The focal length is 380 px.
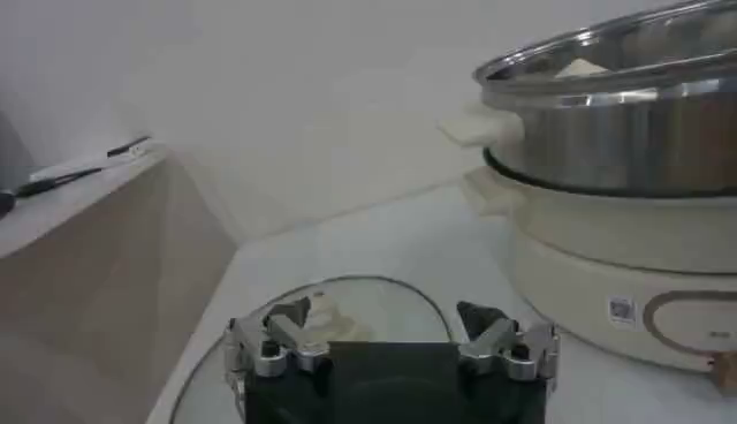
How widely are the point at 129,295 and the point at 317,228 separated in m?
0.420

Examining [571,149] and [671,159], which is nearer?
[671,159]

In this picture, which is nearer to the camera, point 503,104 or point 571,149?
point 571,149

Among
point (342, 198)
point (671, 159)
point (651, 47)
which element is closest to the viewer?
point (671, 159)

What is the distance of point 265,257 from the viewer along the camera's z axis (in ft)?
2.129

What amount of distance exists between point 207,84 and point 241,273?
308 mm

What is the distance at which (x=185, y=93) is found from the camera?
0.610 meters

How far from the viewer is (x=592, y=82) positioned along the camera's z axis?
8.47 inches

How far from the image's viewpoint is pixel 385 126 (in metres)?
0.645

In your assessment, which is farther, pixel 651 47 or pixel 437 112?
pixel 437 112

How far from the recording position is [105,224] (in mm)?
692

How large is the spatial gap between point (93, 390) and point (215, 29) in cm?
83.9

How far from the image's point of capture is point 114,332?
2.608 ft

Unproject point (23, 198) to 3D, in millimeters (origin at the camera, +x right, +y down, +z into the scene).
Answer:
(-480, -19, 529)

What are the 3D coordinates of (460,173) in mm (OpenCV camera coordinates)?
(169, -70, 684)

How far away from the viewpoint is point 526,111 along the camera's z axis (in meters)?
0.259

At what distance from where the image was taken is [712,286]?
0.238m

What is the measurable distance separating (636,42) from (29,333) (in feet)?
3.706

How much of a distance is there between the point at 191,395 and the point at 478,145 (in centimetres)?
38.0

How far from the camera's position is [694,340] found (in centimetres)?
25.8

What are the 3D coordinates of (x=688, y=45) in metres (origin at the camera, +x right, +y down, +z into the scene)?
(0.323, -0.167, 0.379)

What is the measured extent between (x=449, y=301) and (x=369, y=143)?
0.333 meters

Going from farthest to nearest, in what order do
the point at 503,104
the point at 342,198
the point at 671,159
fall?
the point at 342,198 > the point at 503,104 > the point at 671,159
